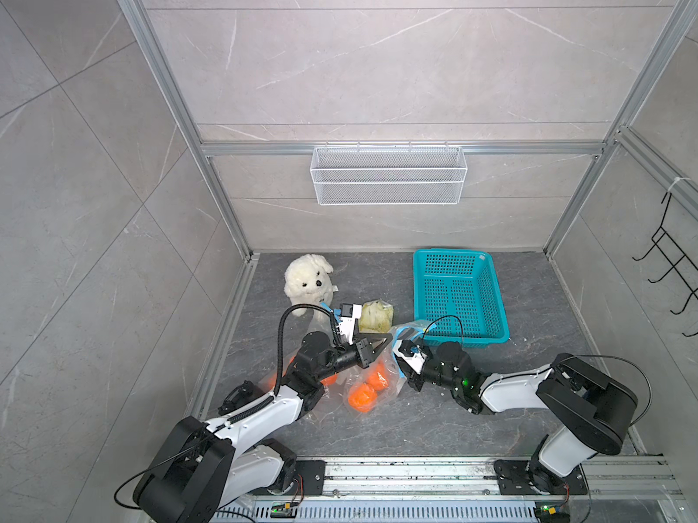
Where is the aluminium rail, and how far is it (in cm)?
(346, 477), 76.2 cm
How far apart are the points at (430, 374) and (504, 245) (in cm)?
72.2
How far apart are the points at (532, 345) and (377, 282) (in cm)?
54.4
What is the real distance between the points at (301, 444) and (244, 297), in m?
0.540
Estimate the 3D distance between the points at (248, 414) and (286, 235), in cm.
81.2
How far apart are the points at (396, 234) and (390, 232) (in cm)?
2.6
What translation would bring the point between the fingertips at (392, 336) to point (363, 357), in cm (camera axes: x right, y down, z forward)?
-6.5, 2.9, -8.0
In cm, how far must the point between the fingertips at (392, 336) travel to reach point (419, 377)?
11.9
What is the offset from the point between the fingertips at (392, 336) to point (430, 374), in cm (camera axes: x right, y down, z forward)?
9.1, 8.7, -0.9
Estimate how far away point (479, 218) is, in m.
1.155
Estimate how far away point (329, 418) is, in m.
0.835
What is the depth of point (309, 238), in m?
1.222
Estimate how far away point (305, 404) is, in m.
0.623
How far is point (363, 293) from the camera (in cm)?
110.4
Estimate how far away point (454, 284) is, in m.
1.123
